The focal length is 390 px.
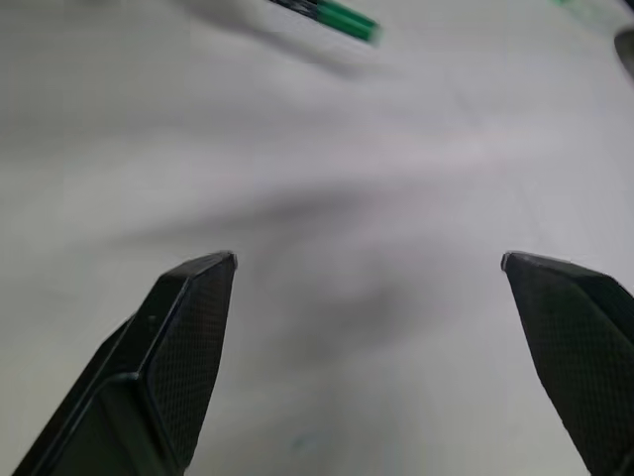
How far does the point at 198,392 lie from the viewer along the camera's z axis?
7.5 centimetres

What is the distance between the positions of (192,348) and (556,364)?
0.072 m

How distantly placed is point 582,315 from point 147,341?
0.243 ft

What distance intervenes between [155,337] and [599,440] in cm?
7.6

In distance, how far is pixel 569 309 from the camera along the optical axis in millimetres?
74

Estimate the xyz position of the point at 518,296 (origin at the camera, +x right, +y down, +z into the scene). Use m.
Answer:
(0.051, 0.014, 0.096)

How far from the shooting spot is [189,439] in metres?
0.072

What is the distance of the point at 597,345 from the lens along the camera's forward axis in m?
0.065

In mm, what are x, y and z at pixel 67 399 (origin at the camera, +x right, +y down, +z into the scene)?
(-34, 23, 55)

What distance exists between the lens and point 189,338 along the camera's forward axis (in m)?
0.070

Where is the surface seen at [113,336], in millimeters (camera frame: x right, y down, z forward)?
(-32, 16, 62)

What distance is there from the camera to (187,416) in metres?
0.070

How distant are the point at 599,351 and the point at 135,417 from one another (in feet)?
0.247

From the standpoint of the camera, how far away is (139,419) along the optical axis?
0.058m

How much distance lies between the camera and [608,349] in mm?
63

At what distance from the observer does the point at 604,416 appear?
6.4 centimetres
